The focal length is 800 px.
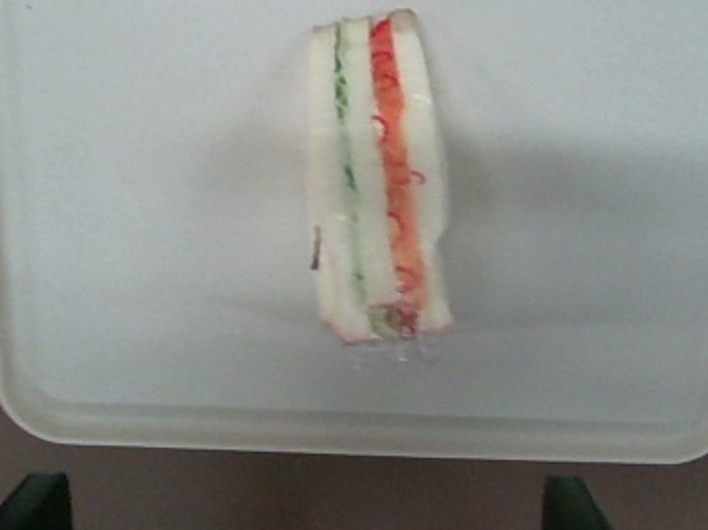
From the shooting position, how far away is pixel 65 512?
157 millimetres

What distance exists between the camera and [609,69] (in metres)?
0.357

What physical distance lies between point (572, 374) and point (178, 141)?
0.228 metres

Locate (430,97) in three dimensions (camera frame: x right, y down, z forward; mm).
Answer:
(33, -72, 343)

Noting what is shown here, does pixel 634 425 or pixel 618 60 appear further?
pixel 634 425

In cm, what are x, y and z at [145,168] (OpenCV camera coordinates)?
(-9.7, -4.6, 37.4)

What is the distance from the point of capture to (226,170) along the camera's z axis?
0.375 m

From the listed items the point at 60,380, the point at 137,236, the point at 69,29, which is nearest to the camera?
the point at 69,29

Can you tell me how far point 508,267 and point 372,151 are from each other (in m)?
0.099

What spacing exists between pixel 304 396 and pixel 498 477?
11.5cm

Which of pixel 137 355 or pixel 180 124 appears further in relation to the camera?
pixel 137 355

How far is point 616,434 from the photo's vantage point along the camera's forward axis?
0.423m

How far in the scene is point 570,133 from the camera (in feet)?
1.206

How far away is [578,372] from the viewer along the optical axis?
1.346 feet

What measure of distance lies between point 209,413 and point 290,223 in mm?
112

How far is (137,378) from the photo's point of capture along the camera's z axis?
0.412 meters

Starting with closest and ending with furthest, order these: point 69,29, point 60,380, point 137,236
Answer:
1. point 69,29
2. point 137,236
3. point 60,380

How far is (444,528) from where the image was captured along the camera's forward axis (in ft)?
1.459

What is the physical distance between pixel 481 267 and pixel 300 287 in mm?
89

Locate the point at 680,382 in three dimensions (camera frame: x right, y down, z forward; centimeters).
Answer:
(16.9, 6.1, 41.3)

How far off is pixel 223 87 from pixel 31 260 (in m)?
0.128

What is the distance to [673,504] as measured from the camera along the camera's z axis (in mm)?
439

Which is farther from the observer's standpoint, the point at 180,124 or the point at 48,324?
the point at 48,324
